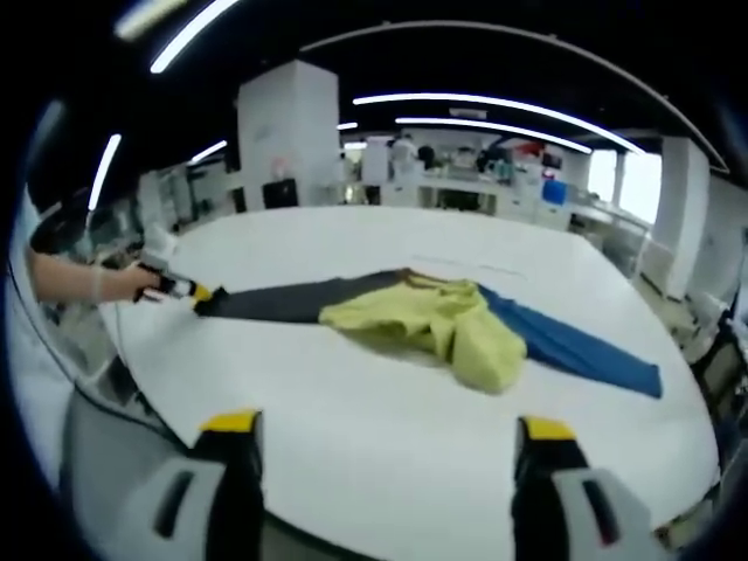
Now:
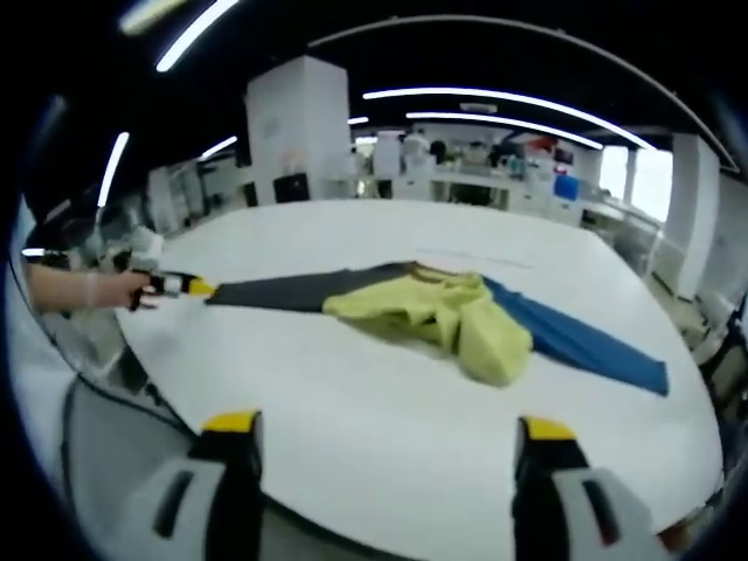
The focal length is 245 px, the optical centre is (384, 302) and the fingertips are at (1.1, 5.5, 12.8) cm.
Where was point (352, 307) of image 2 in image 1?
[347, 318]
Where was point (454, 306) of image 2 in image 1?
[448, 316]
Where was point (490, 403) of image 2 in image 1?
[485, 410]
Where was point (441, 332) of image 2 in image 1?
[435, 341]
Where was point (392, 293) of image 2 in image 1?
[386, 303]
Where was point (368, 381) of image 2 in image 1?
[365, 392]
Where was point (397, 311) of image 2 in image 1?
[394, 323]
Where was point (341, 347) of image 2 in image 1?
[338, 358]
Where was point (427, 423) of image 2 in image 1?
[423, 432]
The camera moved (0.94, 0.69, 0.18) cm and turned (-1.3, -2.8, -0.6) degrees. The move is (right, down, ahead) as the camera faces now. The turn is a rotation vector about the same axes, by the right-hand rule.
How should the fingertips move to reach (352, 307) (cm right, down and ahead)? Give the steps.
Match in image 1: (347, 318)
Lens distortion: small
Without the rotation = (347, 318) rotated by (1.3, 2.8, 0.6) degrees = (359, 312)
Shift in x = 359 - 352 = 7 px, too small to triangulate
Depth ≈ 38.1 cm
Right of the camera = (x - centre x) × depth / focal length = (352 - 384) × 38.1 / 245 = -5.0 cm
Down from the camera = (y - centre y) × depth / focal length = (307 - 302) × 38.1 / 245 = 0.8 cm
From the fingertips = (right, down, depth) - fingertips = (-5.0, 0.8, 38.1) - (1.1, 5.5, 12.8) = (-6.1, -4.7, 25.3) cm
Would closing now pinch that exact spot? no
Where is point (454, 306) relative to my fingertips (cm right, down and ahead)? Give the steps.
Match in image 1: (448, 316)
Lens distortion: small
Without the rotation = (448, 316) rotated by (1.3, 2.8, 0.6) degrees = (461, 311)
Shift in x = 461 - 454 = 7 px, too small to triangulate
Depth ≈ 32.6 cm
Right of the camera ≈ 9.5 cm
Down from the camera ≈ 0.6 cm
From the fingertips = (right, down, depth) - fingertips = (9.5, 0.6, 32.6) - (1.1, 5.5, 12.8) = (8.4, -4.9, 19.8) cm
Would closing now pinch that exact spot? no
